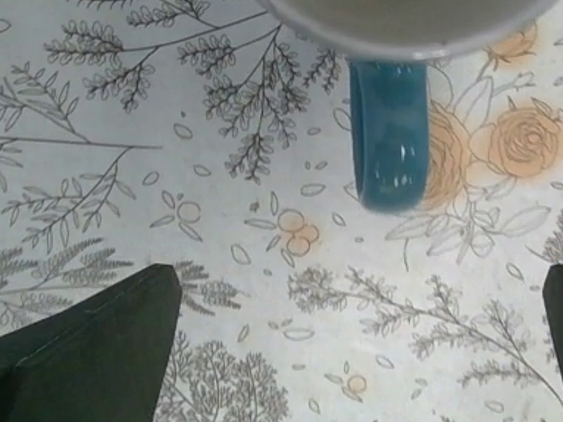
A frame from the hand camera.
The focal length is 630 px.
What depth does the camera see point (219,72) at? Answer in mm.
223 mm
Where along the depth axis is point (441,13), counting from the camera? Answer in mm.
144 mm
If I'm looking through this camera, how far away is point (366,252)? Answer in mm.
238 mm
Depth reading at point (118,140)? Answer in mm.
231 mm
Looking at this photo, what's the depth of point (108,397)? Answer in mm.
115 mm
I'd like the distance from the camera to point (399,408). Answer in mm.
255 mm
From the camera, how far is point (257,56)? Answer in mm.
221 mm
What distance separates point (257,56) from point (219,72)? Answer in mm.
14 mm
